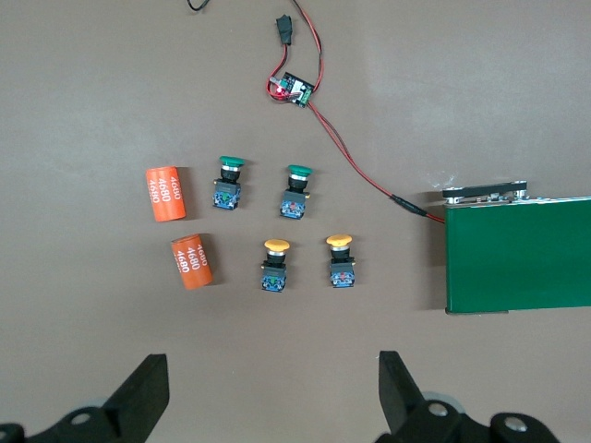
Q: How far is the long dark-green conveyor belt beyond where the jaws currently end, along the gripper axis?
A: Moving straight along its axis, the tool tip reaches the level of the long dark-green conveyor belt after 318 millimetres.
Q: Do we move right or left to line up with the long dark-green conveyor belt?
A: With respect to the fingers, the long dark-green conveyor belt is located on the right.
